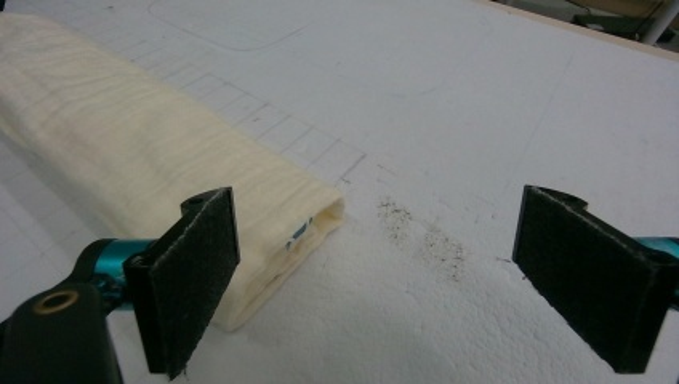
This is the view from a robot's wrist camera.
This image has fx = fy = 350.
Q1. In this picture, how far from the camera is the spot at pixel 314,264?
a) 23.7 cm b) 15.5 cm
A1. b) 15.5 cm

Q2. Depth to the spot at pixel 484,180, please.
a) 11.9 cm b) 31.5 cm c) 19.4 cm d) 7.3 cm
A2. c) 19.4 cm

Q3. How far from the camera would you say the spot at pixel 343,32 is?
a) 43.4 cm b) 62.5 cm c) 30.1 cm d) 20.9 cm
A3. c) 30.1 cm

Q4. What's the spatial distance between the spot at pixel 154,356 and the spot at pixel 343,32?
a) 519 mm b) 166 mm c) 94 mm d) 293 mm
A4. d) 293 mm

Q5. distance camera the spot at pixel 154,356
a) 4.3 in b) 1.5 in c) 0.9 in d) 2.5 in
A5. d) 2.5 in

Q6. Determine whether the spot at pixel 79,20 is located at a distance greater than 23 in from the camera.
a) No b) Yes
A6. a) No

